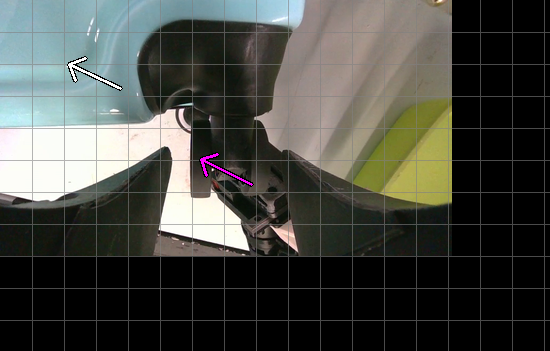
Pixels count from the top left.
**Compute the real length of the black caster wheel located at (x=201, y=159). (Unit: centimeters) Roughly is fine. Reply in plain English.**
It comes to about 5 centimetres.

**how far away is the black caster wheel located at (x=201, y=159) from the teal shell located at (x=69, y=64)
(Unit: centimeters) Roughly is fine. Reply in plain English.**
Roughly 8 centimetres in a straight line.

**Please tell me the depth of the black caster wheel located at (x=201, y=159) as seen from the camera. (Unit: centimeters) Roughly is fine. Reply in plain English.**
Maybe 14 centimetres.

